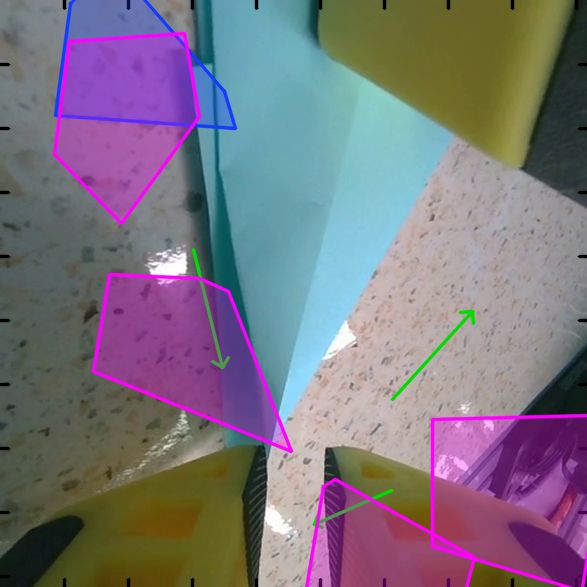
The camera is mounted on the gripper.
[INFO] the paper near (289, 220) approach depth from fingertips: 20 millimetres.
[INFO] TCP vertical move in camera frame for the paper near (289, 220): Up.
